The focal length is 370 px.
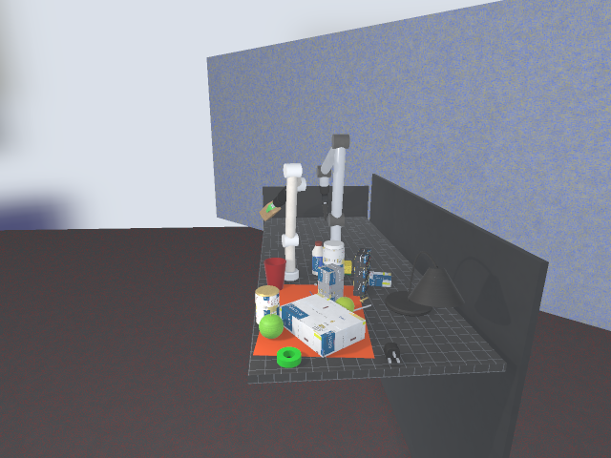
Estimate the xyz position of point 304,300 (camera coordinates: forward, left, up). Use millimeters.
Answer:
(1172, 5, -228)

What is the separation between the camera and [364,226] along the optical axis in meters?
2.244

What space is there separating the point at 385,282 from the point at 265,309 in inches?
20.64

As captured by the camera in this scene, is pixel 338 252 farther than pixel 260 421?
No

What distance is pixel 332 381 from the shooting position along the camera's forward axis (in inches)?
90.32

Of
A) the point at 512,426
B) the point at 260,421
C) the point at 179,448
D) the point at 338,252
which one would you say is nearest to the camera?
the point at 512,426

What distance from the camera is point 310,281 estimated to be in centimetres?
146.6

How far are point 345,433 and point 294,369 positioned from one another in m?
1.221

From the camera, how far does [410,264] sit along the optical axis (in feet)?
5.384

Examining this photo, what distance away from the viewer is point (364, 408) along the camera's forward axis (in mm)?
2073

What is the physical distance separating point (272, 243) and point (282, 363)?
101.2 cm

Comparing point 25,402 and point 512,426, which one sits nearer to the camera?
point 512,426

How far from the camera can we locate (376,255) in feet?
5.766

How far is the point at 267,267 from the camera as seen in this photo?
1344 millimetres

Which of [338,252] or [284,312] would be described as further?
[338,252]

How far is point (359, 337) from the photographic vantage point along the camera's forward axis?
1058 mm

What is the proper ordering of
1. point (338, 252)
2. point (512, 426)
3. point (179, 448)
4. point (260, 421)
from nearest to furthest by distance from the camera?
point (512, 426) < point (338, 252) < point (179, 448) < point (260, 421)

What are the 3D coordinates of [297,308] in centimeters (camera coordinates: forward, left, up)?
(111.7, 2.5, -24.3)

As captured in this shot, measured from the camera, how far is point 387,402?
2.124m

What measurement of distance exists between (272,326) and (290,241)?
1.463ft

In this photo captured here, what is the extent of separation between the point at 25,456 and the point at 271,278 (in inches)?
62.32

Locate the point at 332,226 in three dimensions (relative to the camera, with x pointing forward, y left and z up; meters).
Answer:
(1.605, -0.119, 0.010)

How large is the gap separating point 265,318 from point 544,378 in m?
2.188
